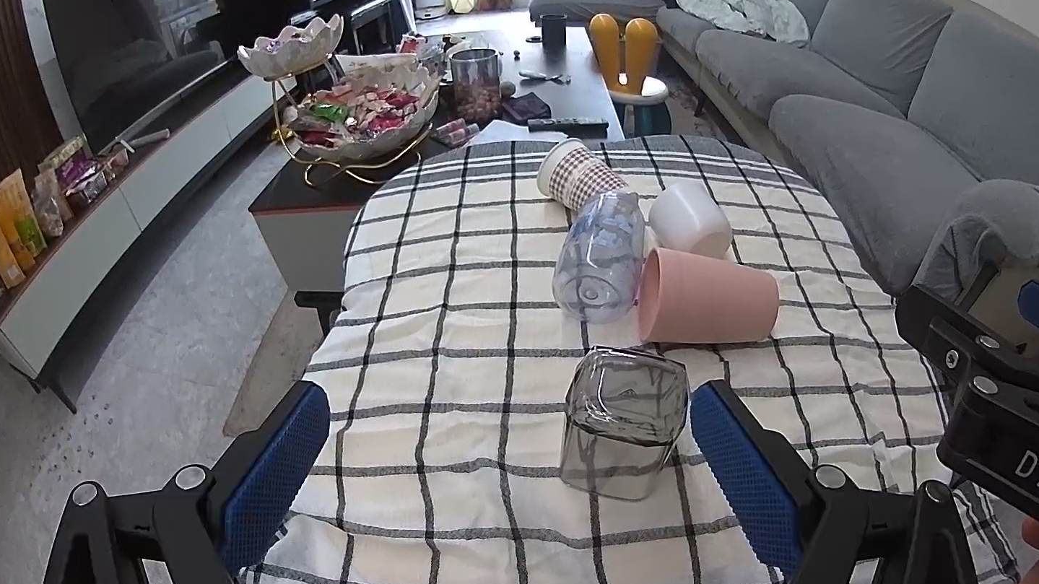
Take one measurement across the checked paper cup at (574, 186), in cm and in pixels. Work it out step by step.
Actual size: about 6.2 cm
Edges: (560, 203), (598, 159)
Size in the image = sqrt((598 - 560)^2 + (203 - 159)^2) = 58 px
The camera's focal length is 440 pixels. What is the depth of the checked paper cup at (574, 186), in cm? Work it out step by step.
Depth = focal length * actual size / size in the image = 440 * 6.2 / 58 = 47.0 cm
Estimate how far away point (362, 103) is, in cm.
77.8
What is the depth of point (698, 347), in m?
0.34
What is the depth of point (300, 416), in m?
0.09
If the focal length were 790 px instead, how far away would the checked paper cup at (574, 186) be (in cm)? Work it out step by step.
Depth = focal length * actual size / size in the image = 790 * 6.2 / 58 = 84.4 cm
